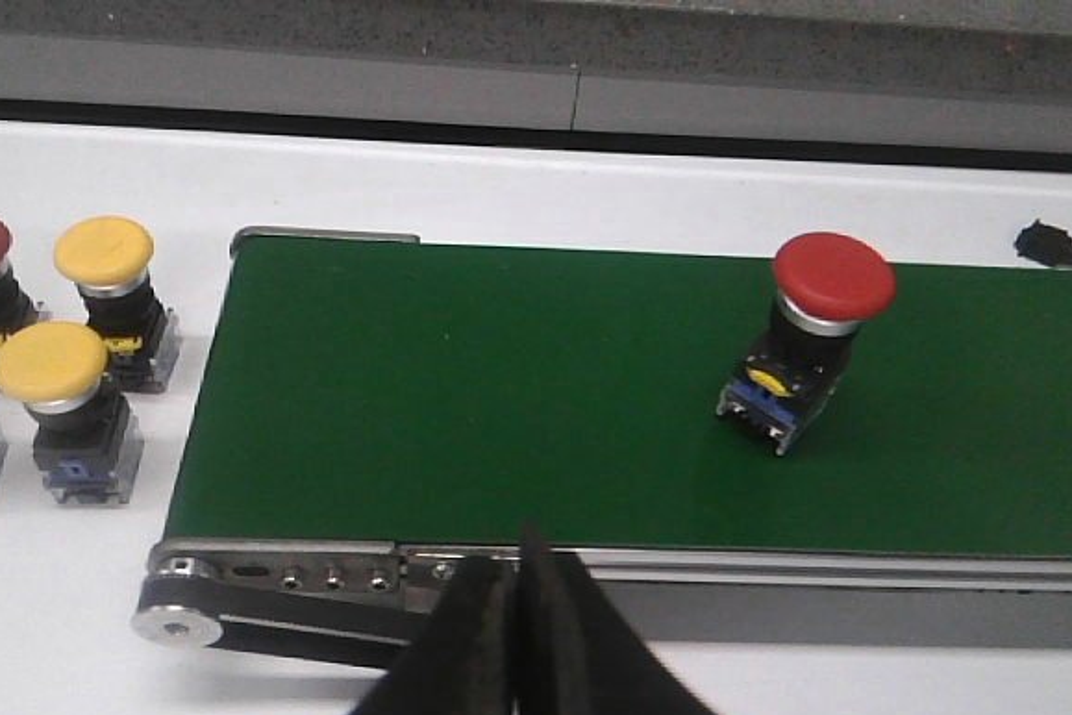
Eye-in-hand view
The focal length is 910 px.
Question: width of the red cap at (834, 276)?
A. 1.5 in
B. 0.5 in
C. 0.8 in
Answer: A.

